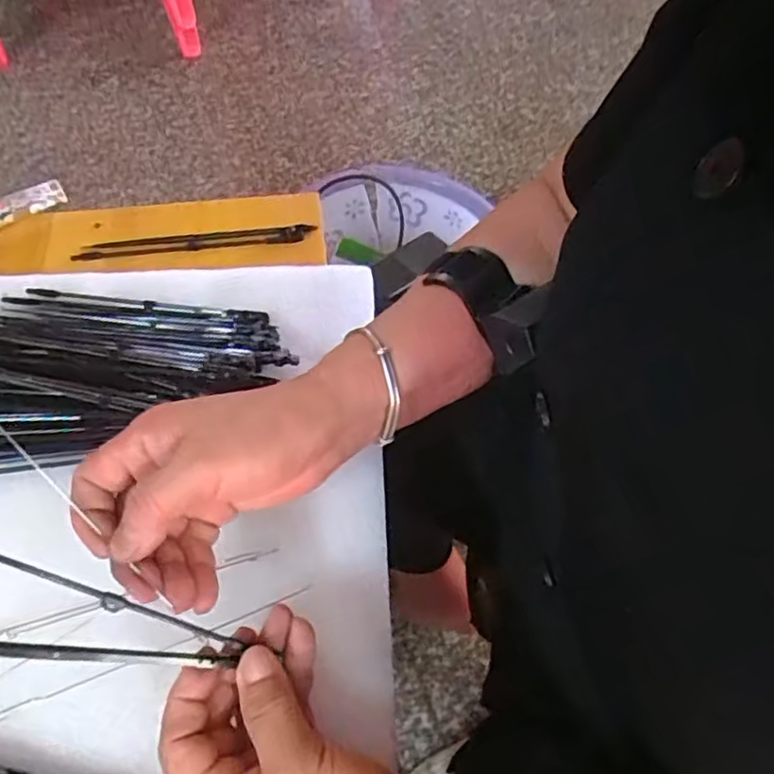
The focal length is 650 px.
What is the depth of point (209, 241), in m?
0.499
